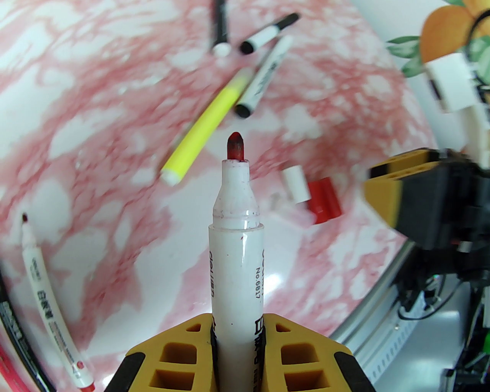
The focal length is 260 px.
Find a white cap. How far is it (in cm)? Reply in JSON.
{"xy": [293, 176], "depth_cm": 21.6}
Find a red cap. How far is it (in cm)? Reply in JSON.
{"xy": [324, 204], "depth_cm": 22.2}
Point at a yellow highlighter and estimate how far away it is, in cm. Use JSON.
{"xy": [184, 155], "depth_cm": 17.8}
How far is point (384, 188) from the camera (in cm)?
15.9
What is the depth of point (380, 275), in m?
0.263
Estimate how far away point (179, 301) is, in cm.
16.8
